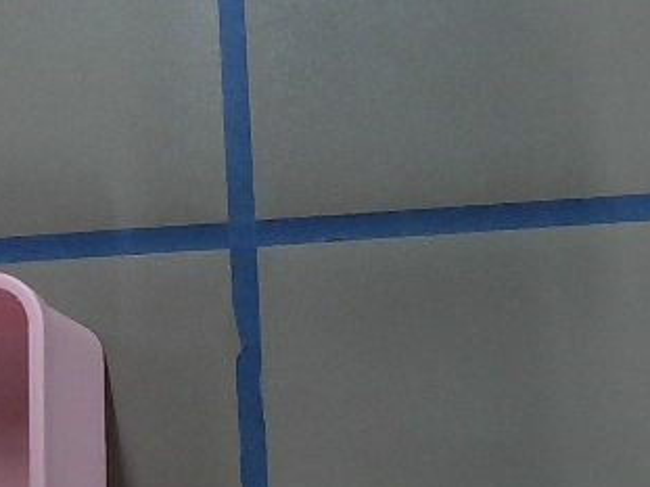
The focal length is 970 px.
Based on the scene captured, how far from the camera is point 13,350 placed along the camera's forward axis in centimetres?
36.6

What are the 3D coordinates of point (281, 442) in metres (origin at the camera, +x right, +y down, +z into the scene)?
(-0.017, 0.075, 0.362)

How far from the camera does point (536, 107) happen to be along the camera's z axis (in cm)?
37.7

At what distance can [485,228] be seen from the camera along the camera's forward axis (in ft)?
1.220

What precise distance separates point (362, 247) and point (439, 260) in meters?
0.030

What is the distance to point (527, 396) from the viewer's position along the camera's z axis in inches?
14.30

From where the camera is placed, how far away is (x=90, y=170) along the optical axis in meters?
0.376

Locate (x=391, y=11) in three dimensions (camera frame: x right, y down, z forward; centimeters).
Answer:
(2.6, -8.9, 38.3)

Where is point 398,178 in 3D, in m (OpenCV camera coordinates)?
(0.028, -0.025, 0.374)

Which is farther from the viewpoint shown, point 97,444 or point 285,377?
point 285,377

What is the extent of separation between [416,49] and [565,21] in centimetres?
5.8

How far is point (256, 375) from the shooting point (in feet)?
1.198

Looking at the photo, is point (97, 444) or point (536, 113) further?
point (536, 113)

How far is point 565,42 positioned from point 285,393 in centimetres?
17.2

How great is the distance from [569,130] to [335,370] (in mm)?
128

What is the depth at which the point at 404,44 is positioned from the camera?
381mm

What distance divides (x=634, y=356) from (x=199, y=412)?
16.5 centimetres

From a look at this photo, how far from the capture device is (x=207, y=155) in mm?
376

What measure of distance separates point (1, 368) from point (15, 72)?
116 millimetres

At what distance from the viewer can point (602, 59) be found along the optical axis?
1.245 feet

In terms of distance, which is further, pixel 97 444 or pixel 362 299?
pixel 362 299
